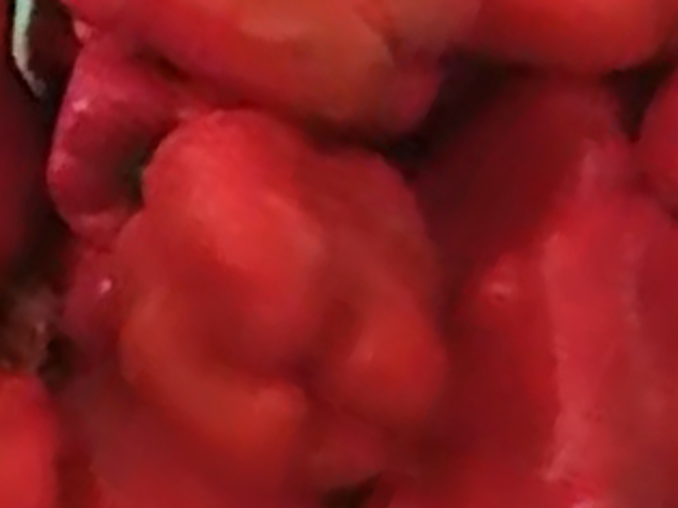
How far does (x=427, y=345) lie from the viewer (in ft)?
1.582

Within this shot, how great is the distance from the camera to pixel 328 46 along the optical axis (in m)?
0.516

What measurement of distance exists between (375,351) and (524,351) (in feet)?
0.156

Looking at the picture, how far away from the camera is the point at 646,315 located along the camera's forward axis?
1.598 feet

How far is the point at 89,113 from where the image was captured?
555 millimetres

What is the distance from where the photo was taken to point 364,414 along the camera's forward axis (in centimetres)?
48.0

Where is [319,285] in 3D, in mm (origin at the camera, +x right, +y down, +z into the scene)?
(-5, 8, 456)

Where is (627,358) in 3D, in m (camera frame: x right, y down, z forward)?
(0.081, 0.029, 0.482)

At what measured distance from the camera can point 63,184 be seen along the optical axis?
575 mm

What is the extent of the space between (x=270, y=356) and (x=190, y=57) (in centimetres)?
12.4

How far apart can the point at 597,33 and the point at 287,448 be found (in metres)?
0.180

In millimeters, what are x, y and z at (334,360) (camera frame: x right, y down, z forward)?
(-1, 30, 468)

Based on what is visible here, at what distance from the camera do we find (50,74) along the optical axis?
622mm

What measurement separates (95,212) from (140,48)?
57 millimetres

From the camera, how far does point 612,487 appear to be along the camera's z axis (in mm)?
465

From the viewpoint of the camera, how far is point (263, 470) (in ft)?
1.624

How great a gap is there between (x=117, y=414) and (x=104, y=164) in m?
0.091
